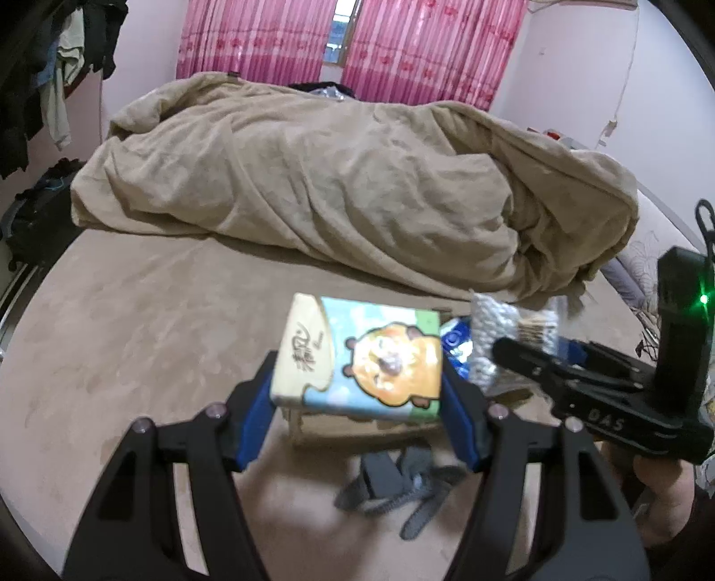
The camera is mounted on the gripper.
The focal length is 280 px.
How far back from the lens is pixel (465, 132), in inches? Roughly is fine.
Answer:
18 in
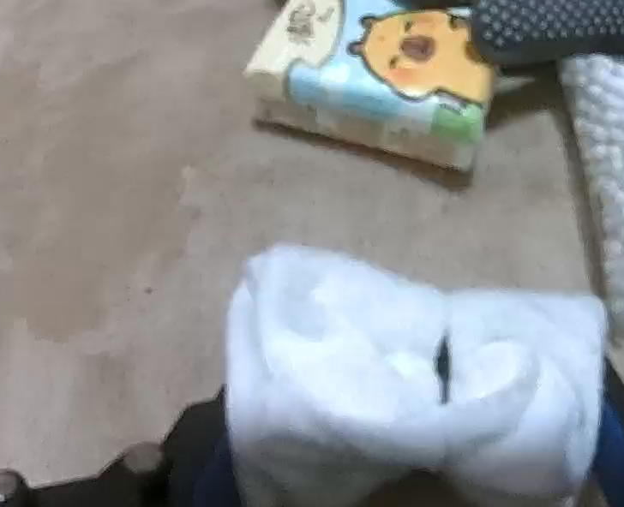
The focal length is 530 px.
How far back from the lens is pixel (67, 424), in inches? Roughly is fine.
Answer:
5 in
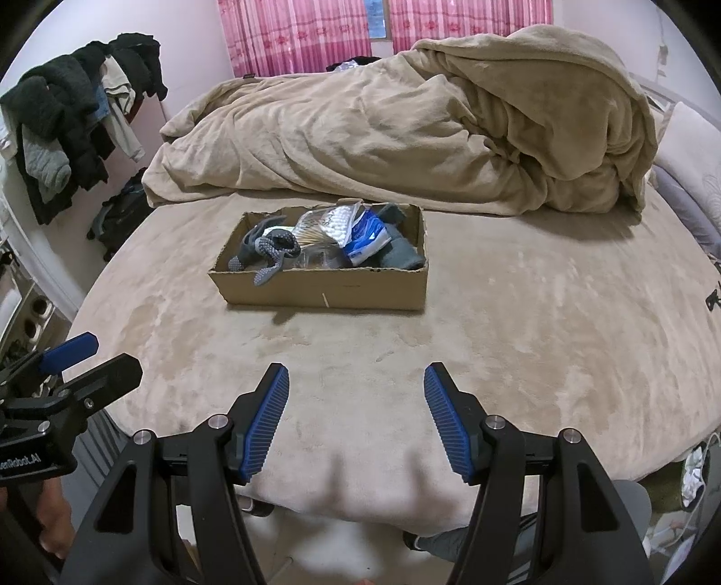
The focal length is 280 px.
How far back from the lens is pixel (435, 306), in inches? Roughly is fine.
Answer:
13 in
